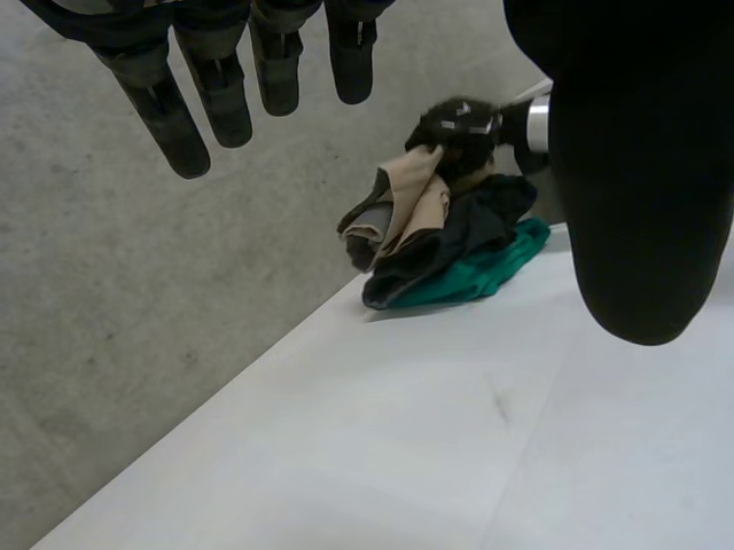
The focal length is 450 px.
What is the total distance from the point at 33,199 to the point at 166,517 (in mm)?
442

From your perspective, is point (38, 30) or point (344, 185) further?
point (344, 185)

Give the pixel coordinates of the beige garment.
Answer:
(407,195)

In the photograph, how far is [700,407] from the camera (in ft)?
0.97

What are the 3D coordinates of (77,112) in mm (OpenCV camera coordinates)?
(-416, -238, 639)

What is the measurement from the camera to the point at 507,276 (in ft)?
1.96

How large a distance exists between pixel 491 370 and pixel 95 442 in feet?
1.76

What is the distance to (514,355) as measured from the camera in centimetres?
44.3

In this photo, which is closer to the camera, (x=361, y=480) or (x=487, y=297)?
(x=361, y=480)

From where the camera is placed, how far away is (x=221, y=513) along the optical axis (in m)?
0.42

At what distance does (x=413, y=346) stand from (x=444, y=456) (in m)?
0.20

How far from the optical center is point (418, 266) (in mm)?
588

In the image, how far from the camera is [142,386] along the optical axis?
65.6 centimetres

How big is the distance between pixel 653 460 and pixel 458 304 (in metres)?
0.34

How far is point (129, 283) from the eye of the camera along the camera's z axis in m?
0.66

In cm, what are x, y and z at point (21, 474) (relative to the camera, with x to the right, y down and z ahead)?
(-42.6, 24.2, 54.9)

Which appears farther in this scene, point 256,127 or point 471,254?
point 256,127

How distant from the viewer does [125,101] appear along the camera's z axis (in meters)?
0.69
